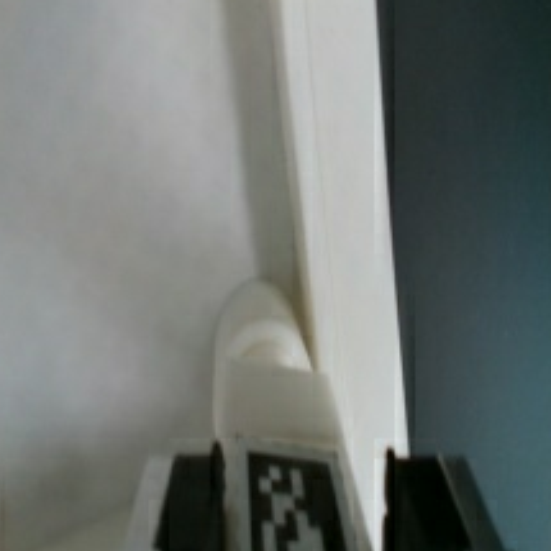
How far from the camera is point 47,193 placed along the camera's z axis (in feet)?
0.447

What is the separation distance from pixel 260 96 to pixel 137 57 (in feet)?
0.136

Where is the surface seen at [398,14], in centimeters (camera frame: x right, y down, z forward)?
(4.5, -5.4, 14.7)

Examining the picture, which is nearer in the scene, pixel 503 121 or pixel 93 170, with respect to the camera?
pixel 93 170

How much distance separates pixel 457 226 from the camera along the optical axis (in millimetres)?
163

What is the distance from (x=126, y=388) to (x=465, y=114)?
141mm

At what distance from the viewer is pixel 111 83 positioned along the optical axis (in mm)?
134

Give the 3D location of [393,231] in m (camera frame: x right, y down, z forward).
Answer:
(0.046, -0.010, 0.159)

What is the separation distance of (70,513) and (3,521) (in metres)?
0.024

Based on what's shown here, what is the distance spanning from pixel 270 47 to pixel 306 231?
4.1 cm

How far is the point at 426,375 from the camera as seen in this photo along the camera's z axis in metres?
0.171

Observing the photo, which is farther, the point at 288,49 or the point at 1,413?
the point at 1,413

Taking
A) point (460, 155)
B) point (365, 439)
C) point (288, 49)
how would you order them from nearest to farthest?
point (288, 49) < point (365, 439) < point (460, 155)

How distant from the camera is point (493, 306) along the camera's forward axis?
0.559ft

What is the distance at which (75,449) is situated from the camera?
5.91 inches

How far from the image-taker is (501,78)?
157 mm

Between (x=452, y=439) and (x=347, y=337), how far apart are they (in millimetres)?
77

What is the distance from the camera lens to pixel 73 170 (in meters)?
0.136

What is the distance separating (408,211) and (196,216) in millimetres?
82

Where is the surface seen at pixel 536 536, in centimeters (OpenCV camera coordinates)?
(12.4, 7.0, 19.2)

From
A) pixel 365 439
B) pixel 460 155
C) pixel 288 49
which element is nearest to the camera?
pixel 288 49

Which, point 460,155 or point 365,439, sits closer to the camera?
point 365,439

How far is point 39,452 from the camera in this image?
0.149 metres
